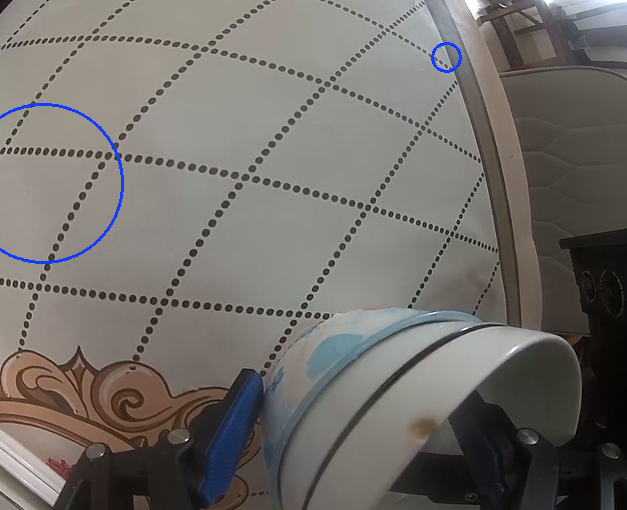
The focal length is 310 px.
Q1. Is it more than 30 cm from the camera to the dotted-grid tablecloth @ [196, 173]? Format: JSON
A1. {"estimate": false}

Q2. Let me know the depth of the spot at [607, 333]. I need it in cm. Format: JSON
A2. {"estimate_cm": 9.9}

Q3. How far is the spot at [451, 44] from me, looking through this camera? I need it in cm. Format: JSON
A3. {"estimate_cm": 16.8}

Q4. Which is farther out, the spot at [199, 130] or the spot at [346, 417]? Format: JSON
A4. {"estimate": "spot at [199, 130]"}

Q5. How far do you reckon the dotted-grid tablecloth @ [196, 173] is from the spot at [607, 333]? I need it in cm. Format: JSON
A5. {"estimate_cm": 20.6}

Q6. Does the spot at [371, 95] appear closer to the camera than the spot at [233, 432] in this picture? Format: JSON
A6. {"estimate": false}

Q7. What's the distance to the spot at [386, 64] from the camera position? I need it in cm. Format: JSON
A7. {"estimate_cm": 15.0}

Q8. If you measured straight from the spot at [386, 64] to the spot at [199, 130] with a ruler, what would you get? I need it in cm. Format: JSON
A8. {"estimate_cm": 10.7}

